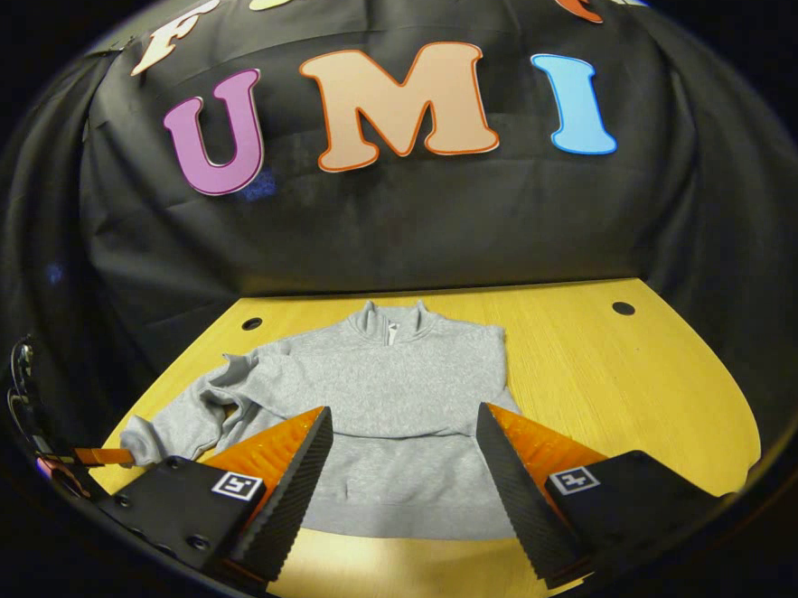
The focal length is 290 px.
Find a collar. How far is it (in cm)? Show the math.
Position in the image: (412, 317)
Opposite edges: (349, 323), (436, 321)
Apparent span = sqrt((436 - 349)^2 + (323 - 321)^2) = 87 px
Actual span ≈ 16.5 cm
Distance = focal length * actual span / apparent span = 290 * 16.5 / 87 = 55.0 cm
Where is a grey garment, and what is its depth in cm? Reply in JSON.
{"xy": [404, 367], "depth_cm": 42.8}
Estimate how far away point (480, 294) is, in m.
0.622
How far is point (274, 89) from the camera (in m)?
0.409
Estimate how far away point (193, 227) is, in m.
0.539
